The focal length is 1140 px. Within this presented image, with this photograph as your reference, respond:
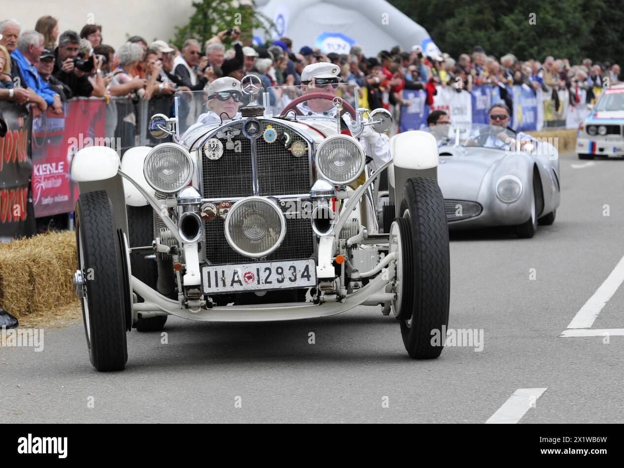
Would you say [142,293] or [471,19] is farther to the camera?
[471,19]

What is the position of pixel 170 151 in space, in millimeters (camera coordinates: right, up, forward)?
(-817, 478, 6574)

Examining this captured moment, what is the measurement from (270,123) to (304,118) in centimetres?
111

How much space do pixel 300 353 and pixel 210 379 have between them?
0.92 m

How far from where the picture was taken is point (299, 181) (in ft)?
22.2

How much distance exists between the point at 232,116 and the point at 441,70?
17.4 m

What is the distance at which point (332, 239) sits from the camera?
6.64 meters

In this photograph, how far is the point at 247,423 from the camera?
16.5 feet

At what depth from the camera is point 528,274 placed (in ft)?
32.9

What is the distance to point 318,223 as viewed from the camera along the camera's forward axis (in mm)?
6687

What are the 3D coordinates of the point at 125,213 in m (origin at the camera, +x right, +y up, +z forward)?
(-1.21, 0.13, 7.41)

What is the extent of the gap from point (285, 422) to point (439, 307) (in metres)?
1.48

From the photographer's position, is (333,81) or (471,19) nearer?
(333,81)

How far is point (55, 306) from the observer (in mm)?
9125

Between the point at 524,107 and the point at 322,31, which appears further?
the point at 322,31

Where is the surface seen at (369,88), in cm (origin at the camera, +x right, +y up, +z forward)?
(98, 247, 1933)

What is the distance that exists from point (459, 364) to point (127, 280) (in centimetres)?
191

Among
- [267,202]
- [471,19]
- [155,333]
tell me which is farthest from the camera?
[471,19]

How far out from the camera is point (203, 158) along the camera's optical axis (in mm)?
6731

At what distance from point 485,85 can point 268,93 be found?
19.0 meters

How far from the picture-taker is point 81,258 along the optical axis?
22.1 ft

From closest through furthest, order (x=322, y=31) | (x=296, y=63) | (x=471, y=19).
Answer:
(x=296, y=63) → (x=322, y=31) → (x=471, y=19)

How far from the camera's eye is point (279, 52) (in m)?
16.9
